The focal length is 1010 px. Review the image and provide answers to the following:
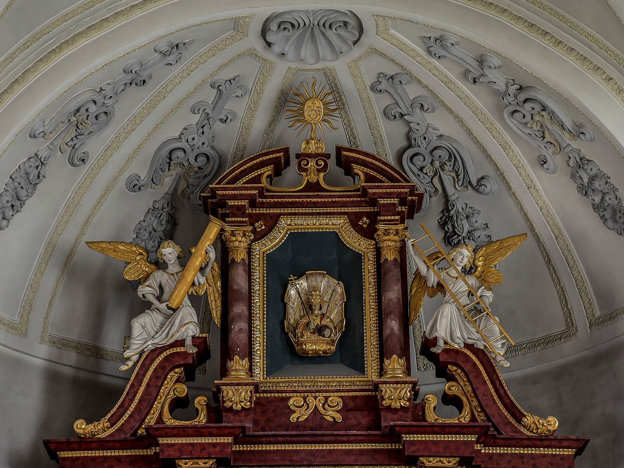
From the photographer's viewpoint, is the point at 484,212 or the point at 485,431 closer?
the point at 485,431

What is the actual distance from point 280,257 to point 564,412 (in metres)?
3.98

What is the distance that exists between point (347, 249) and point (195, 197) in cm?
239

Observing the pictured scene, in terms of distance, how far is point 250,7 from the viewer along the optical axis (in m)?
11.4

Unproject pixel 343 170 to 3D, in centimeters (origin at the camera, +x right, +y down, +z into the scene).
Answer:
(40, -80, 1271)

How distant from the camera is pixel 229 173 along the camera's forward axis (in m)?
12.1

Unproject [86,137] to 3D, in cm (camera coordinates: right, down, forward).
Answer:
(-272, -116, 1216)

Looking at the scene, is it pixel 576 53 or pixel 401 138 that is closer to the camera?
pixel 576 53

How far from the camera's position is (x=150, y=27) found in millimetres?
11107

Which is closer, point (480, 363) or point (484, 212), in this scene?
point (480, 363)

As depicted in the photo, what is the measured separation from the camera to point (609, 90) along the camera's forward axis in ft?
35.1

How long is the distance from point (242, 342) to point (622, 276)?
4.59m

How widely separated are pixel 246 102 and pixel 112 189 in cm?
205

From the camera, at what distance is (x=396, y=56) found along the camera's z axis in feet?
40.7

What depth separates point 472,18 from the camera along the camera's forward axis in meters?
11.2

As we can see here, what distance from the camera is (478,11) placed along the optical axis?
11.0 m

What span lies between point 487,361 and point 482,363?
0.06m

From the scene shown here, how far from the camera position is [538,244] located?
12.9 meters

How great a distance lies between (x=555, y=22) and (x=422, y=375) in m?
5.06

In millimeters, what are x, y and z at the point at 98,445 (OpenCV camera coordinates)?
(-2263, 2235, 10663)

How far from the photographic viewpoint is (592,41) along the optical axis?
10.6m
